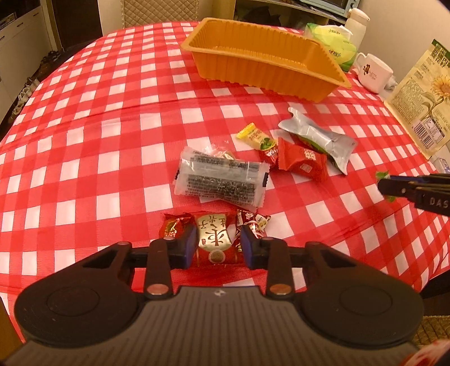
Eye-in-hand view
distance from camera to the orange tray = 26.5 cm
the red snack @ (297, 159) - width = 3.0 cm
Distance (the orange tray @ (264, 62), the red snack @ (297, 159)) = 15.5 cm
